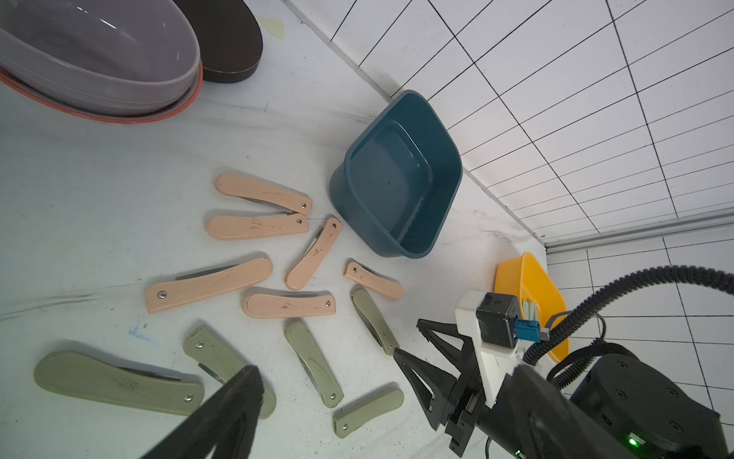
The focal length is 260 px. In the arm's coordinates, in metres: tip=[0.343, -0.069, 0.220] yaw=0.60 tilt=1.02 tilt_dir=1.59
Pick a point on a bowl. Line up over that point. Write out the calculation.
Bowl: at (111, 56)
Spot straight below the gripper: (234, 345)
Offset right in the picture ~ -0.128 m
Offset up in the picture ~ 0.206 m
Picture right, in the arm's axes = (cos(yaw), sin(yaw)) = (cos(0.60), sin(0.60)) = (0.825, 0.565)
Picture up, in the arm's axes = (-sin(yaw), cos(yaw)) = (-0.565, 0.825)
Move = offset right * picture right + offset up * picture up = -0.128 * (0.825, 0.565) + 0.206 * (-0.565, 0.825) = (-0.222, 0.098) m
Goal = tip + move = (0.343, -0.069) + (-0.222, 0.098) = (0.121, 0.029) m
Distance to move = sqrt((-0.222)**2 + 0.098**2) = 0.243 m
Already lined up (within 0.02 m)? 0.243 >= 0.02, so no
